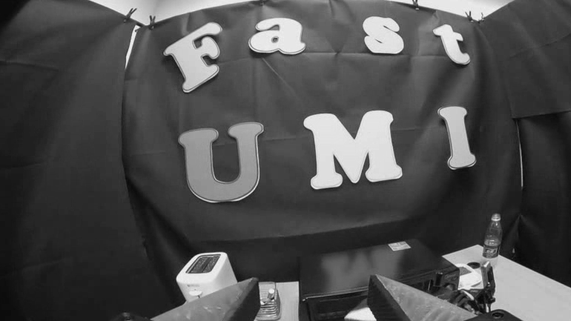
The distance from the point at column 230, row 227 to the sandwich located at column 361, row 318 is 0.53 m.
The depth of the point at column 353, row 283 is 0.36 m.
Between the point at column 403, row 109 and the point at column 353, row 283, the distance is 0.72 m.
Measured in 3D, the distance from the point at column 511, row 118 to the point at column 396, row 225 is 0.90 m.
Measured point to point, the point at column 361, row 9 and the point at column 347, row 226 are 1.05 m apart.
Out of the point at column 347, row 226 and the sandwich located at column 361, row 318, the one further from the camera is the point at column 347, row 226.
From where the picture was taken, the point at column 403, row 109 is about 0.79 m away.
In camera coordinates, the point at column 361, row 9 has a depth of 0.83 m.
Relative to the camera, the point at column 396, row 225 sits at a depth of 0.74 m.
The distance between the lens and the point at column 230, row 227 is 0.76 m.
